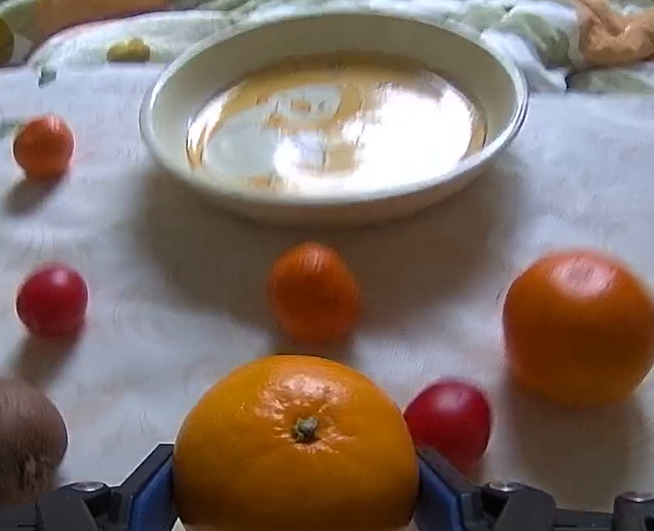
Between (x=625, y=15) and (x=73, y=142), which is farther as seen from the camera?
(x=625, y=15)

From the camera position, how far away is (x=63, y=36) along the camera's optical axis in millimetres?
857

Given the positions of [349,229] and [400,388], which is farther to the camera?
[349,229]

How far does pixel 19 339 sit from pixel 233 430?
179 mm

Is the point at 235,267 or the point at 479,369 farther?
the point at 235,267

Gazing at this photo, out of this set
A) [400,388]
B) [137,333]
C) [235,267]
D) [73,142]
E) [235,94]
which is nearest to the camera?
[400,388]

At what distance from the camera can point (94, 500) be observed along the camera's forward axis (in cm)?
9.1

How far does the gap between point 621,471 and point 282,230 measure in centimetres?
17.7

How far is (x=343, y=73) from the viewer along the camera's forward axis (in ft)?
1.204

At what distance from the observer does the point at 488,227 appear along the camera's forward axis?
10.72 inches

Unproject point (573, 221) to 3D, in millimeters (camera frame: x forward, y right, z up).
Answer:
(272, 116, 22)

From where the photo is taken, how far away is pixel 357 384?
12.4 cm

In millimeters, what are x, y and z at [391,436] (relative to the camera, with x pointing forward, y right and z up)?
(117, 13, -33)

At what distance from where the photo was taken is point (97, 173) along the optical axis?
12.91 inches

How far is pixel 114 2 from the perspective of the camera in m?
0.893

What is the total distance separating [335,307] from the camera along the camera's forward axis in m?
0.220

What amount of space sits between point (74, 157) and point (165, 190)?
0.079 metres

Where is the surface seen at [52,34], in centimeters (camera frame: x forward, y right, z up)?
(90.9, -45.2, 39.8)

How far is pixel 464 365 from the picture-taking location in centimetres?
22.2

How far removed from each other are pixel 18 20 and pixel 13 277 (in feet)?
2.766

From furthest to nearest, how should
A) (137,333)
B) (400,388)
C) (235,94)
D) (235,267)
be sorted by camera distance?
1. (235,94)
2. (235,267)
3. (137,333)
4. (400,388)

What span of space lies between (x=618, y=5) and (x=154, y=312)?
3.128 feet
